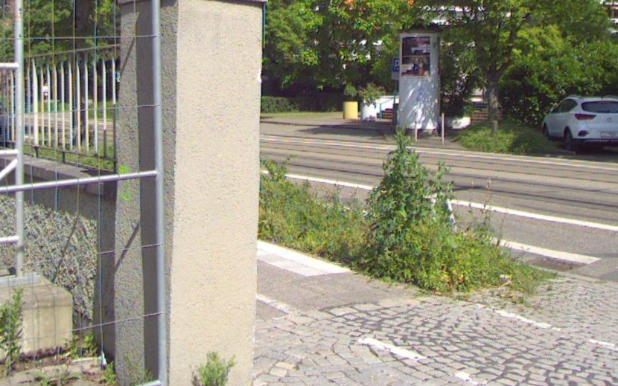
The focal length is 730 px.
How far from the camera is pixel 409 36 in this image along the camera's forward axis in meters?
28.2

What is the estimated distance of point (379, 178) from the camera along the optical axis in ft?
23.0

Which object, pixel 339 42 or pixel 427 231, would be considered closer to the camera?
pixel 427 231

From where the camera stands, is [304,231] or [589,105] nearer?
[304,231]

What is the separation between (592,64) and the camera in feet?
102

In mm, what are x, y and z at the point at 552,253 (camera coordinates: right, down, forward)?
(2603, 607, 8495)

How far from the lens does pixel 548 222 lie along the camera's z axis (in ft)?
32.5

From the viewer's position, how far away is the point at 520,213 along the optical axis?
1054 centimetres

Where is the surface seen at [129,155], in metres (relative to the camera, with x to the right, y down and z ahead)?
(-0.85, -0.17, 3.40)

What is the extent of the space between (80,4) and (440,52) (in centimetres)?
2117

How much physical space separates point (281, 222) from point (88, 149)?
4.32 meters

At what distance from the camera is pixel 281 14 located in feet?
138

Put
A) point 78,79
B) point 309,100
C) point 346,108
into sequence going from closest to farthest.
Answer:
point 78,79 < point 346,108 < point 309,100

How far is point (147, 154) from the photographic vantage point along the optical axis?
3.21 m

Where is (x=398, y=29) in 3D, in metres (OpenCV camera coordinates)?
(3.42, -6.10, 28.57)

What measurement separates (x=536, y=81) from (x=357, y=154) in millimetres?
14911

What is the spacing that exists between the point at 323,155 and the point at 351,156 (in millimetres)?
750

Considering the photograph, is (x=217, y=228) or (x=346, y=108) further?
(x=346, y=108)

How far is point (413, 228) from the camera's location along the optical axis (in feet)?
22.0

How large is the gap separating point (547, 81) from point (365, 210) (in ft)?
83.4

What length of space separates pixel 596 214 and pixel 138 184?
27.7ft

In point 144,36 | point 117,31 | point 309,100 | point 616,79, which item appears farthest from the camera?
point 309,100

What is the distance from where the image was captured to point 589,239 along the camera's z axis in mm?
8986
